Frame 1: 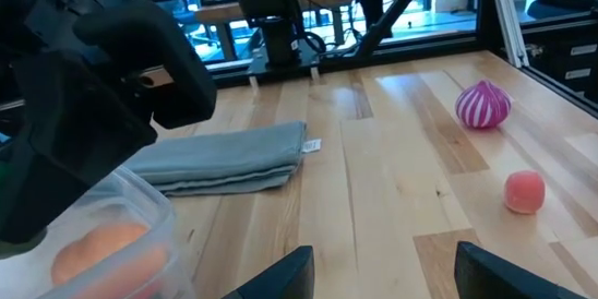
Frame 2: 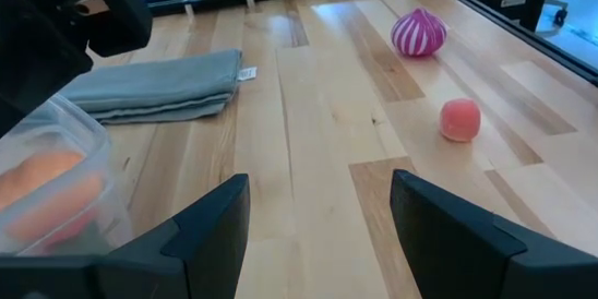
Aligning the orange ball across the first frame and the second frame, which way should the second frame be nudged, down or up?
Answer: down
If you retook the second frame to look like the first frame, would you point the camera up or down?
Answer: up
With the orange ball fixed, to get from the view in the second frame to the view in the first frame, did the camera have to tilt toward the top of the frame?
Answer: yes
